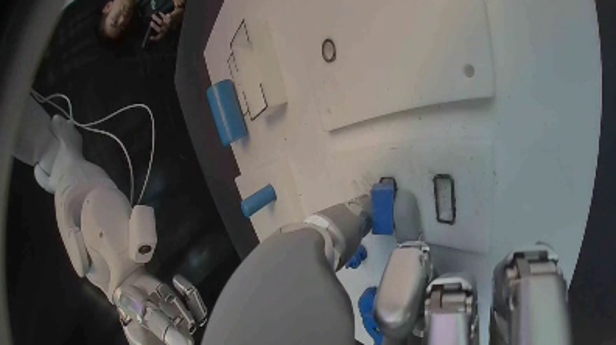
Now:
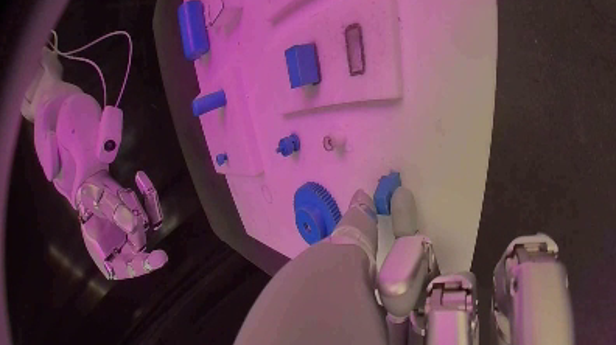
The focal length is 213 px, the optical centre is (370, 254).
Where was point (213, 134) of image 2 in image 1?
[259, 217]
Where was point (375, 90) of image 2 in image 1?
[464, 242]
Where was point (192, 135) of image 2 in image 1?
[228, 202]
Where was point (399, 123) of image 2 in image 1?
[482, 267]
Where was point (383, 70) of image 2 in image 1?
[475, 228]
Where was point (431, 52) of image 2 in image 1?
[525, 217]
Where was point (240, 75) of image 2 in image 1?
[291, 174]
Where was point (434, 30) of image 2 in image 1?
[532, 198]
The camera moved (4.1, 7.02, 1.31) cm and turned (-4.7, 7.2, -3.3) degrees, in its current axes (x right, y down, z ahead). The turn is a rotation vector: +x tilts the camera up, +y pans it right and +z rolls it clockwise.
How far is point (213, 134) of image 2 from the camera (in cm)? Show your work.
In image 1: (259, 217)
Lens distortion: too large to triangulate
Depth ≈ 25.6 cm
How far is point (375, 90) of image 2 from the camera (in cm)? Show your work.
In image 1: (464, 242)
Lens distortion: too large to triangulate
Depth ≈ 12.1 cm
